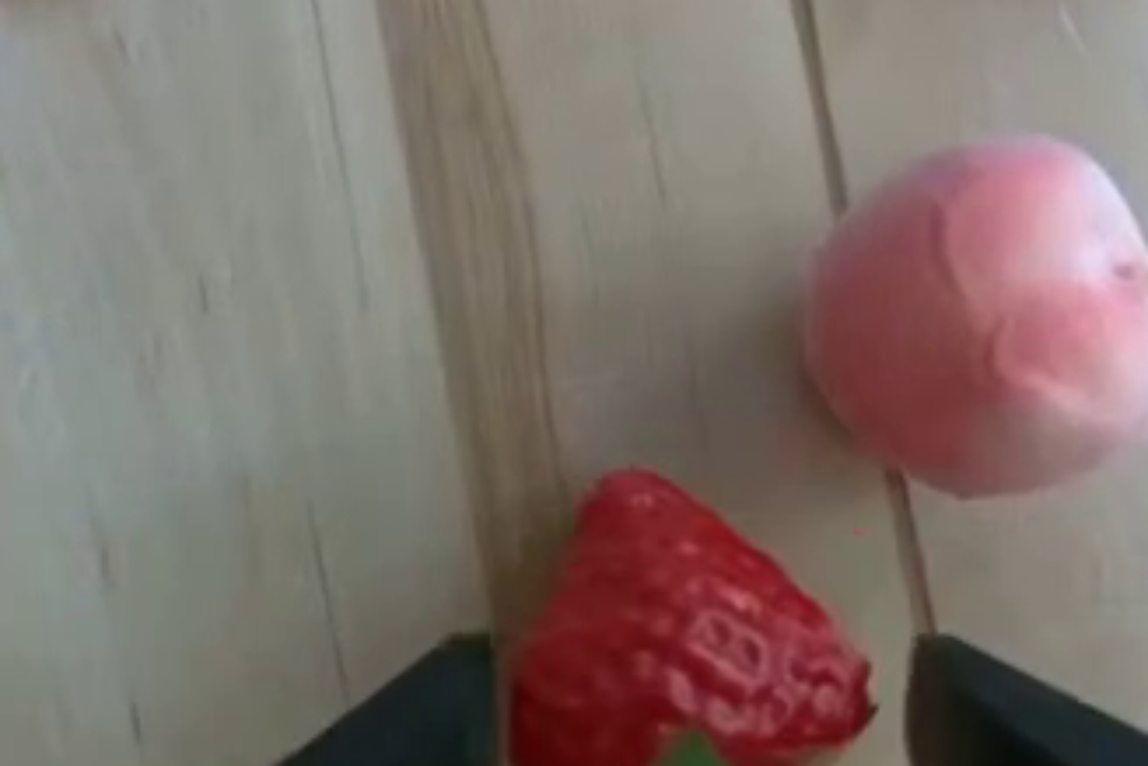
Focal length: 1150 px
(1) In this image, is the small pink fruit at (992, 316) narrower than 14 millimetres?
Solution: nope
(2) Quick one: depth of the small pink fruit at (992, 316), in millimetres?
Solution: 92 millimetres
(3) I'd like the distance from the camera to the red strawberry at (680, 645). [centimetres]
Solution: 9.7 centimetres
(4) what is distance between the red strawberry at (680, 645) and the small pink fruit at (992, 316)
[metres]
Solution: 0.037 metres
